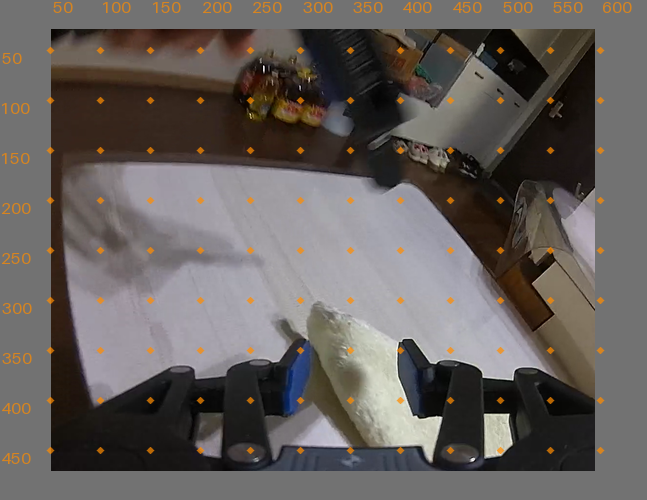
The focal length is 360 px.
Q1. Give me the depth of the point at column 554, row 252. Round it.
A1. About 0.3 metres.

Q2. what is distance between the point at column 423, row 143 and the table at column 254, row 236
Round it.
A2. About 2.6 metres.

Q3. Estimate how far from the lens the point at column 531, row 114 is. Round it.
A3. About 2.8 metres.

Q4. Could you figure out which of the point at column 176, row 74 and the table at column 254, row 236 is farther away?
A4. The point at column 176, row 74.

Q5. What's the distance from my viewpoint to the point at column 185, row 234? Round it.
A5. About 0.2 metres.

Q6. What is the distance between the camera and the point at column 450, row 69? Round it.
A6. About 2.1 metres.

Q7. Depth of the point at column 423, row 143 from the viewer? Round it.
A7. About 2.6 metres.

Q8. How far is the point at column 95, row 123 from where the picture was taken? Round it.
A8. About 1.2 metres.

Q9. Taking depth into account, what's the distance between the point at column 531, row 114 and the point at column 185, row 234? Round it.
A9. About 3.5 metres.

